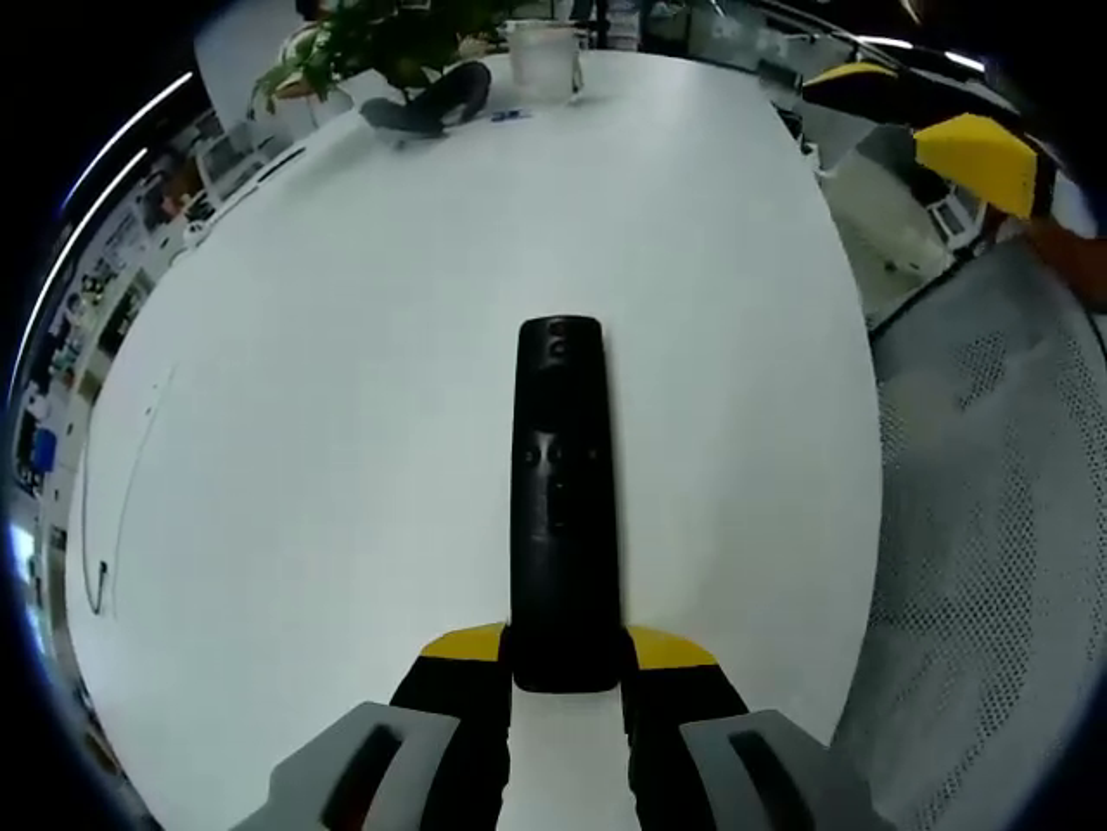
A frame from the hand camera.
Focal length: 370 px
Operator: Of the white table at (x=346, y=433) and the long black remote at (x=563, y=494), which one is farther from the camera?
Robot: the white table
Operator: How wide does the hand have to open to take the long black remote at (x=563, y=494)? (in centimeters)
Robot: 3.8 centimeters
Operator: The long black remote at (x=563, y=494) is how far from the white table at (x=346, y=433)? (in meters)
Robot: 0.119 meters
